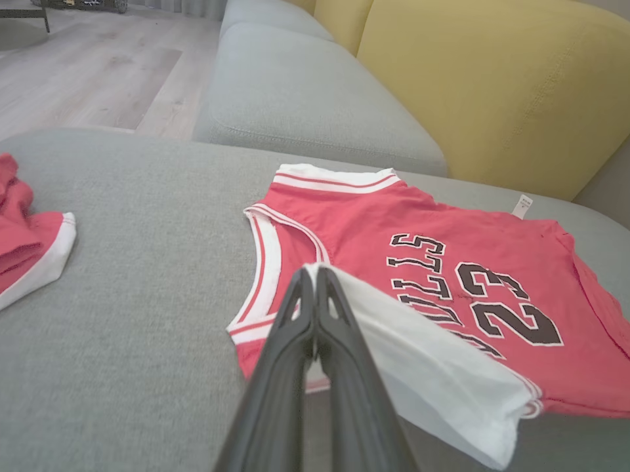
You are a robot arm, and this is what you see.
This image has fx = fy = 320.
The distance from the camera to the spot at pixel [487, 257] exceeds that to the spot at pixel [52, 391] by 18.2 centimeters.
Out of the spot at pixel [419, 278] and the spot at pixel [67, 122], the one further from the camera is the spot at pixel [67, 122].
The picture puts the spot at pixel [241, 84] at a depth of 73.4 centimeters.
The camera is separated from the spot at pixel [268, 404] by 5.9 centimeters.
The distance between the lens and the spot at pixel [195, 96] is 156.9 centimeters.
